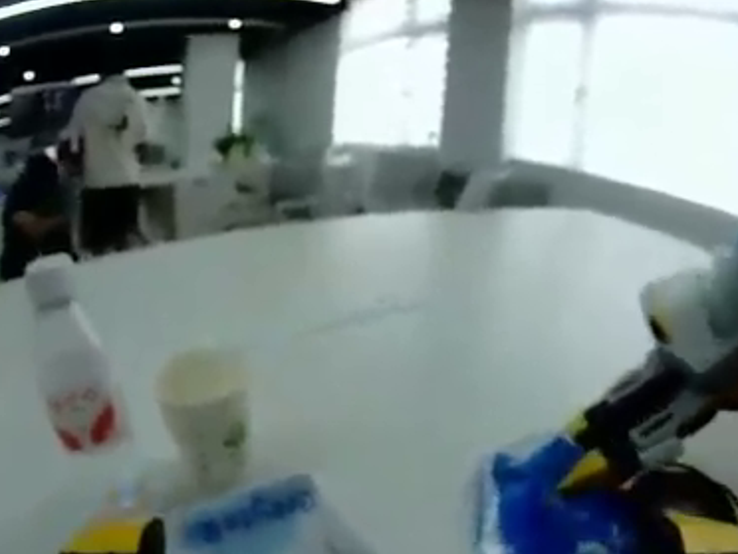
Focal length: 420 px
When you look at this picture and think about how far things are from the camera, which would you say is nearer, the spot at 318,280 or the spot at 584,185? spot at 318,280
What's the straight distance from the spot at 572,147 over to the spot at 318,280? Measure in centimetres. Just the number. 230
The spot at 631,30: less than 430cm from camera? Yes.
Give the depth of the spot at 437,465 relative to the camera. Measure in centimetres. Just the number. 29
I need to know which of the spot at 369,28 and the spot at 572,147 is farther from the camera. spot at 369,28
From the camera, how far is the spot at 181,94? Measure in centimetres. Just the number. 465
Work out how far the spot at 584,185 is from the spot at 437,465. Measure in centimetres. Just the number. 249
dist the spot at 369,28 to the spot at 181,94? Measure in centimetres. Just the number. 251
